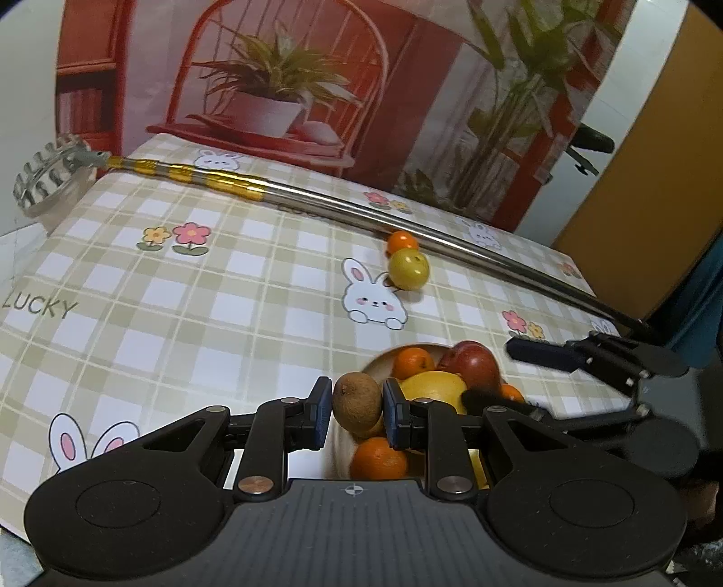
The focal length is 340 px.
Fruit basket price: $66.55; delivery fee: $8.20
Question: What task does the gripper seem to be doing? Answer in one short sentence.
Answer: It seems to be moving a piece of fruit to or from a plate.

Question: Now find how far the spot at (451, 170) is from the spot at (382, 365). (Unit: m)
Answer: approx. 0.639 m

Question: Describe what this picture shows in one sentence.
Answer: A black gripper holds a round brown fruit above a plate of assorted fruit on a checked tablecloth with bunny and flower designs, with a long metal pole lying across the table.

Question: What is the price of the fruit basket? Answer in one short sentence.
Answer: The fruit basket costs $66.55.

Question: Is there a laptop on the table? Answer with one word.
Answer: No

